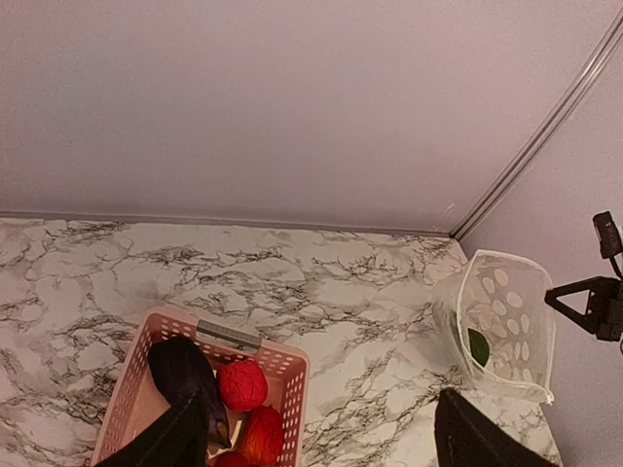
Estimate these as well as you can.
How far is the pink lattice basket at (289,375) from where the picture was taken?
41.8 centimeters
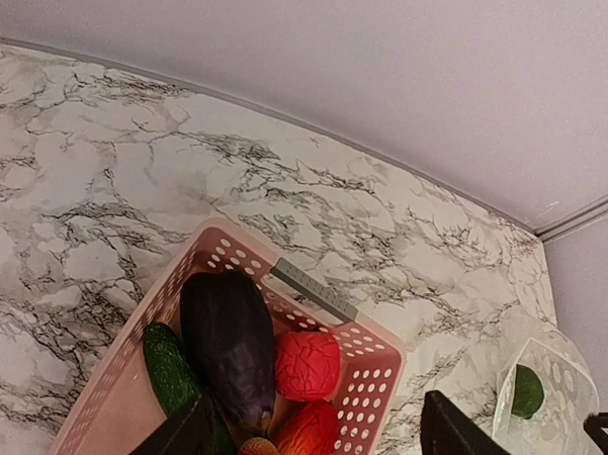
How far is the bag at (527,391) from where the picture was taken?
38.5 centimeters
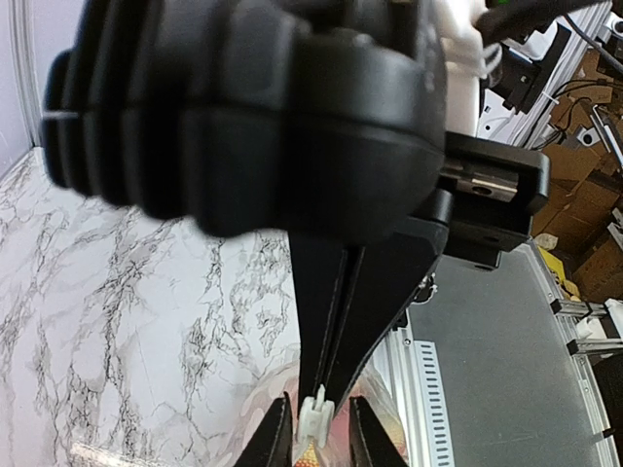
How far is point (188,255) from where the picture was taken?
46.6 centimeters
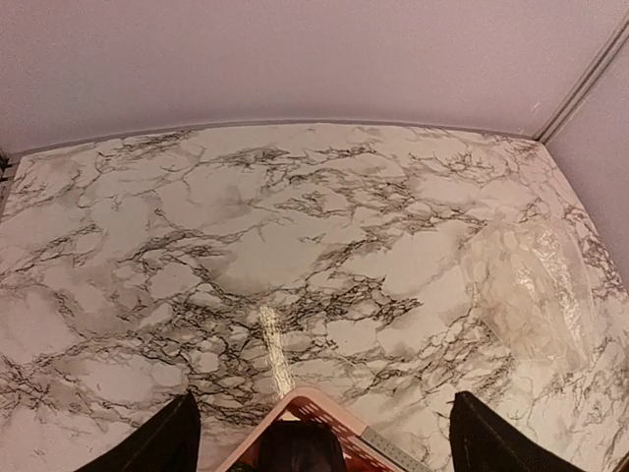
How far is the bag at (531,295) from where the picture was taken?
43.8 centimeters
